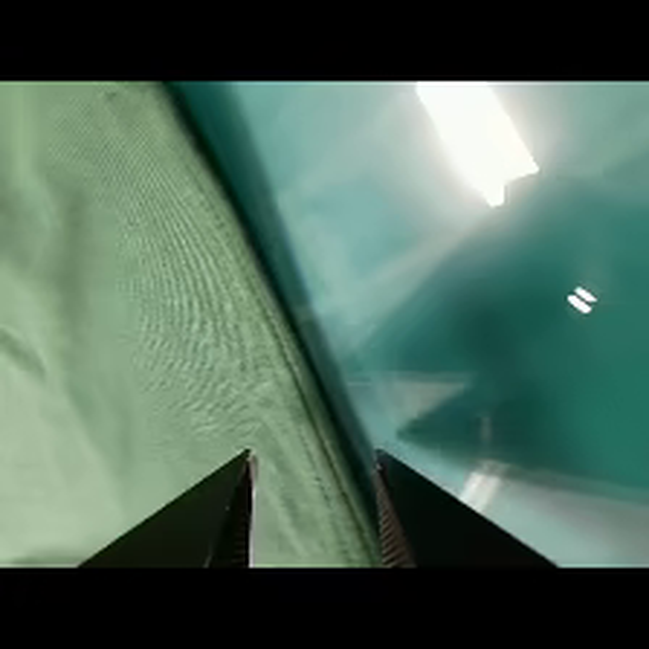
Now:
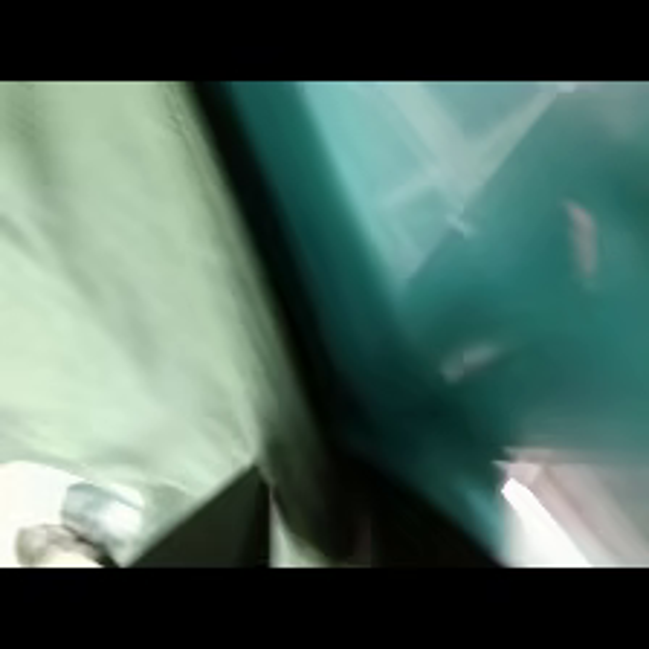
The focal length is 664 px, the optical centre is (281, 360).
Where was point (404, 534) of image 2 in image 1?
on the gripper
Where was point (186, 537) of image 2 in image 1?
on the gripper
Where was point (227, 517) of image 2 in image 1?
on the gripper
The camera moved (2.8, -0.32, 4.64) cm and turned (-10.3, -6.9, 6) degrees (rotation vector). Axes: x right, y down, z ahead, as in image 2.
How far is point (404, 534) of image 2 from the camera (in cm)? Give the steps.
Same point in image 1: it moves with the camera, so can't triangulate
Depth ≈ 11.7 cm
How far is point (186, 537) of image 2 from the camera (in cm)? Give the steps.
Same point in image 1: it moves with the camera, so can't triangulate
Depth ≈ 11.6 cm
